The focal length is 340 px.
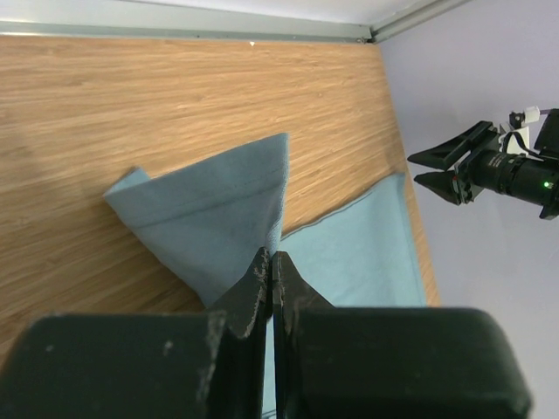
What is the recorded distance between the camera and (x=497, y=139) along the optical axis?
0.49 metres

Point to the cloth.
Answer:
[213,205]

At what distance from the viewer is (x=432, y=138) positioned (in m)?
0.64

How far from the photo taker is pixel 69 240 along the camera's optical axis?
216mm

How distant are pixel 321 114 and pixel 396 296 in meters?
0.31

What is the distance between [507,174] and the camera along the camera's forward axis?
18.04 inches

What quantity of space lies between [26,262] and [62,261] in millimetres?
18

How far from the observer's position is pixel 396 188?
22.83 inches

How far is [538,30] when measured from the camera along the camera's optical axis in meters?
0.50

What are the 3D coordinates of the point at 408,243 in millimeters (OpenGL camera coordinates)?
(221, -56, -591)

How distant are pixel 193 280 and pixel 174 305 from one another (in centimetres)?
3.5

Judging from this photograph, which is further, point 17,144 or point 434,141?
point 434,141

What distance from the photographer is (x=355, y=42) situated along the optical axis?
0.57 meters

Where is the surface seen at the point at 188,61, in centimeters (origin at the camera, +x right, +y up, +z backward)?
(-8.0, 13.1, -29.7)

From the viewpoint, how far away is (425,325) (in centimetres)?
3.3

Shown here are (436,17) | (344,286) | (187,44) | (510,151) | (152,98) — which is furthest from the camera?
(436,17)

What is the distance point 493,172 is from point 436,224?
0.23 meters

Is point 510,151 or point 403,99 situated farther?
point 403,99
